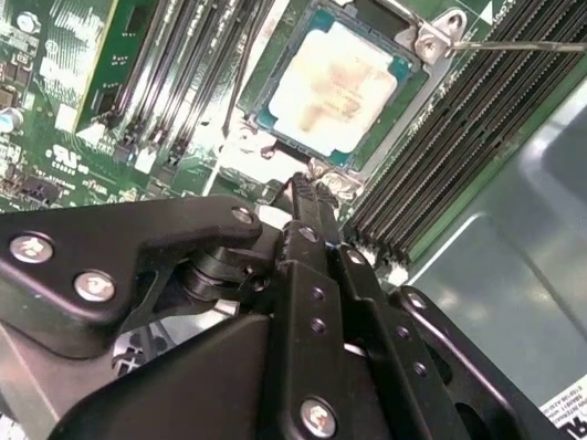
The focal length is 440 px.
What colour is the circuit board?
Green
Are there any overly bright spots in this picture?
Yes, parts of the board and the shiny metal look washed out by glare.
Pixel (383, 127): more than 4 inches from the lens or not? Yes or no?
yes
How far does the cpu at (346, 77) lie from the point of view of this shot (inches)?
7 inches
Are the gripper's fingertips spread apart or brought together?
They look closed, with the tips brought together.
Depth ordering question: pixel (545, 428) in front of the thin metal locking lever at (542, 45) relative to the camera? Yes or no?
yes
Give me the depth of pixel (482, 30). Measure in inches.
7 inches
